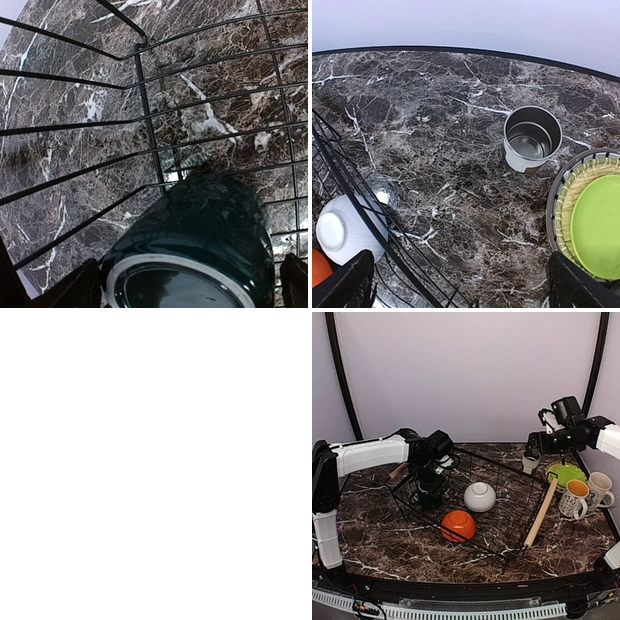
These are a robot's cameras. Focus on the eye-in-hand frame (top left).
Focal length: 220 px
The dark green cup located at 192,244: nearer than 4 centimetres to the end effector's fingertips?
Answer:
yep
